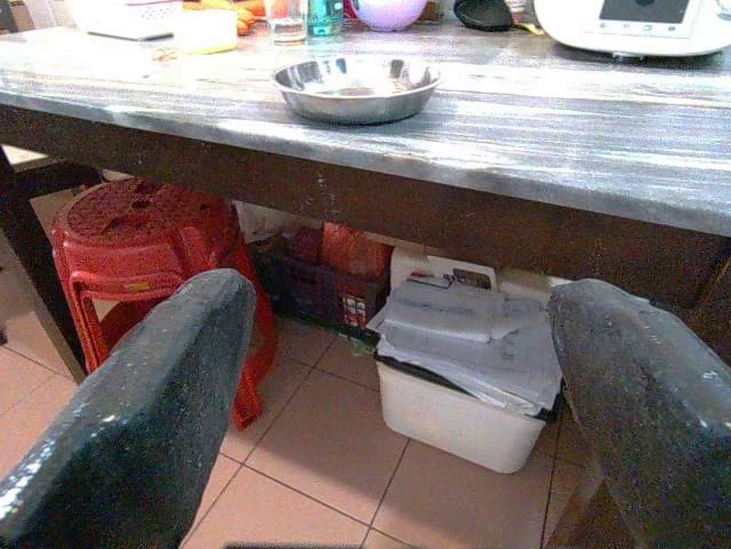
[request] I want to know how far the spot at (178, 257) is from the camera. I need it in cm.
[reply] 76.7
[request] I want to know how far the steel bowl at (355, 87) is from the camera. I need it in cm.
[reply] 46.1
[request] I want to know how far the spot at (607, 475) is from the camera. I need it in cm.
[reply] 8.0
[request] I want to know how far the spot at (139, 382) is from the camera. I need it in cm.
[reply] 6.1
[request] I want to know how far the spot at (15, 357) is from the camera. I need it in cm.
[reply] 115.9
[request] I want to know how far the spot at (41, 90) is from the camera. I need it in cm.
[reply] 51.1
